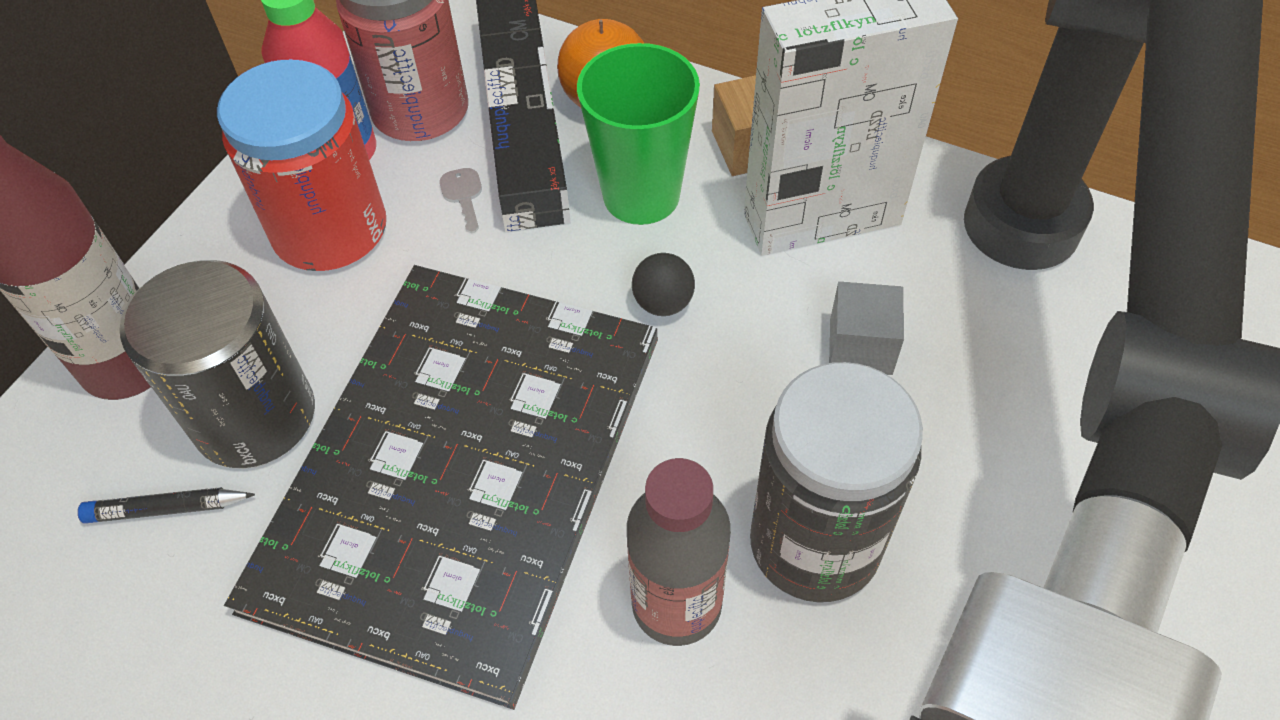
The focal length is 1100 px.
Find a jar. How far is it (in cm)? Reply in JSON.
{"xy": [833, 479], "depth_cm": 48.1}
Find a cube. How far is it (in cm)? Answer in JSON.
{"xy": [867, 325], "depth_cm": 64.4}
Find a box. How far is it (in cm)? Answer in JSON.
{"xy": [522, 116], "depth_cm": 74.7}
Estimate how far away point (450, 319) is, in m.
0.682
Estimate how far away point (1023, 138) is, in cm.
65.8
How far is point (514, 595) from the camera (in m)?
0.582
